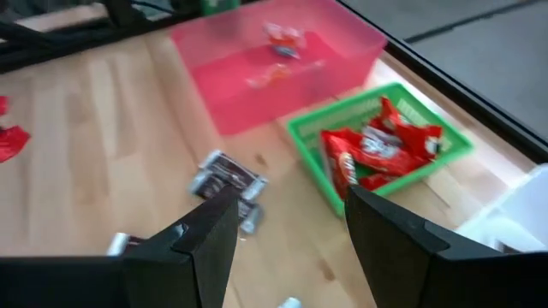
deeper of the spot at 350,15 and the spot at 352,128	the spot at 350,15
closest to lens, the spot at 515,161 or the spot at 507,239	the spot at 507,239
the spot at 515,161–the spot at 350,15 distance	282 mm
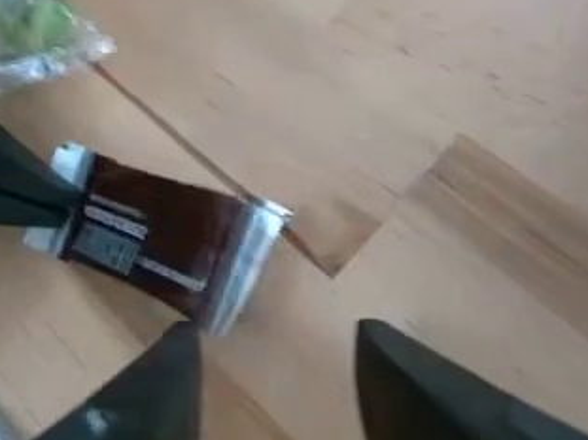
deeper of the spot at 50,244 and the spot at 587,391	the spot at 50,244
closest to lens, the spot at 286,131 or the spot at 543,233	the spot at 543,233
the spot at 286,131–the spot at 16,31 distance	95 mm
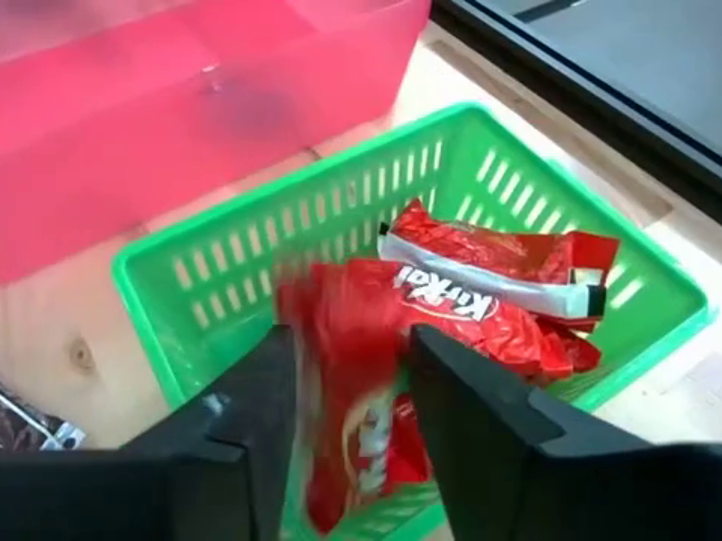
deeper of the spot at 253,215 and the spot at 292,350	the spot at 253,215
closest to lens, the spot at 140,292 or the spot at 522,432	the spot at 522,432
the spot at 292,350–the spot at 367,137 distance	195 mm
